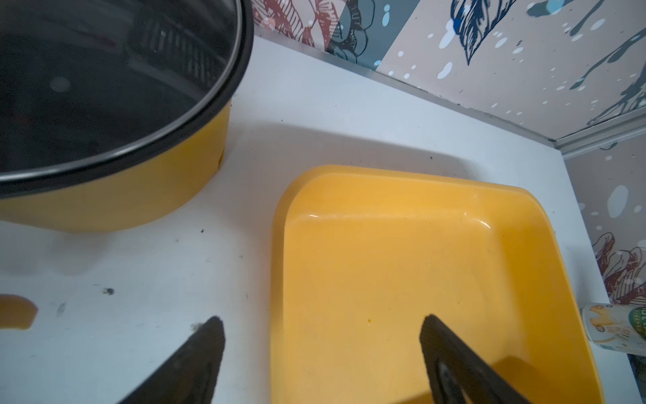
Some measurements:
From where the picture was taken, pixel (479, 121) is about 17.3 inches away.
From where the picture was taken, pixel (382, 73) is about 14.6 inches away.
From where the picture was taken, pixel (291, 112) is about 10.1 inches away.
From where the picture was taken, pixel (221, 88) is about 3.9 inches away.
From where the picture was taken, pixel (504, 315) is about 12.0 inches away.
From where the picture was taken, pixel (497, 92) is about 16.7 inches away.
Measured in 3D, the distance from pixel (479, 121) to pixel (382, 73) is 8.8 inches.
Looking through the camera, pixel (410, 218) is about 10.9 inches away.
